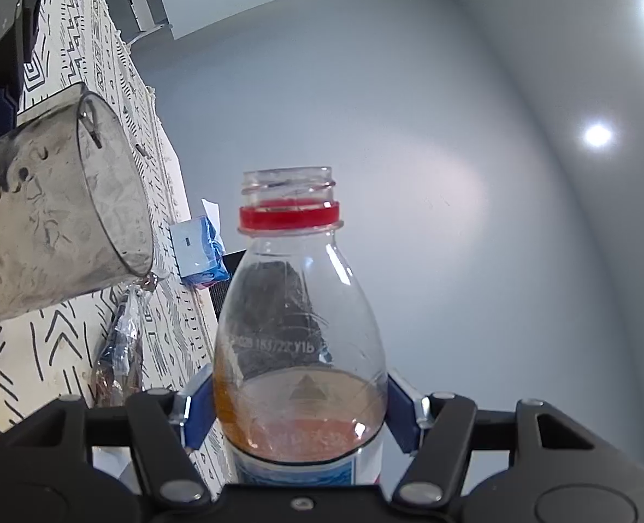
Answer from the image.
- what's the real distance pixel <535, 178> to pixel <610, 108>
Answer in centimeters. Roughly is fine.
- 60 centimeters
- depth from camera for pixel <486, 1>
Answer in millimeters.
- 2150 millimeters
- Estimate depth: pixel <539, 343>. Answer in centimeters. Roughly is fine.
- 174 centimeters
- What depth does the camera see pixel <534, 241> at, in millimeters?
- 1876 millimeters
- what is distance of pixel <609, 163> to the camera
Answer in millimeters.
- 1736 millimeters
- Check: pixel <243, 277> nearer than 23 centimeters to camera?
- yes
